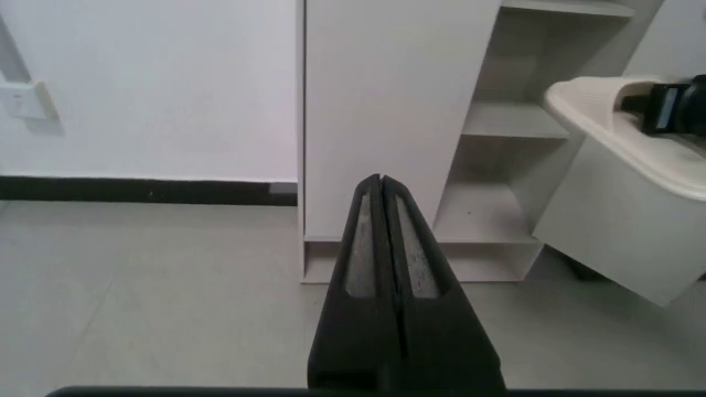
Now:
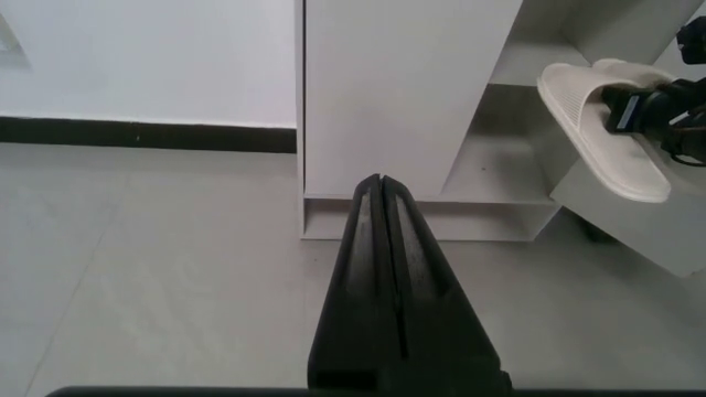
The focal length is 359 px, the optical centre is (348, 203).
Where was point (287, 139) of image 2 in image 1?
[290, 194]
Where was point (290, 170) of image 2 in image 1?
[292, 220]
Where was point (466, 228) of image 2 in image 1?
[458, 270]
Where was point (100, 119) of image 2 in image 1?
[119, 177]
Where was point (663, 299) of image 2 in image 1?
[654, 334]
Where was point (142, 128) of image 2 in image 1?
[157, 184]
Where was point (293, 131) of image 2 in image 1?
[295, 183]
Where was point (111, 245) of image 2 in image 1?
[122, 291]
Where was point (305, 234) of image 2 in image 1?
[304, 278]
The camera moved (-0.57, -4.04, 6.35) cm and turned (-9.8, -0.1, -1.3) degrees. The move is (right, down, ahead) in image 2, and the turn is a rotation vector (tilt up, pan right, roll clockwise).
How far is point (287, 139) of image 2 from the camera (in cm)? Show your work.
Match in image 1: (290, 194)
Lens distortion: small
With the camera's turn undone = (290, 194) rotated by (9.8, 0.1, 1.3) degrees = (290, 130)
Disparity in y = 130 - 139 = -9 px, too small to triangulate
Depth by eye ≈ 92.9 cm
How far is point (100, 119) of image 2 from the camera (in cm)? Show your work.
Match in image 1: (119, 177)
Lens distortion: small
With the camera's turn undone = (119, 177) rotated by (9.8, 0.1, 1.3) degrees = (115, 109)
Disparity in x = 115 - 100 = 15 px
Pixels from centre = 115 - 348 = -233 px
Depth = (focal length · move right - pixels from centre · move ahead) / disparity = (359 · (-0.57) - (-233) · 6.35) / 15 = (-204.63 - (-1479.55)) / 15 = 1274.92 / 15 = 85.0 cm
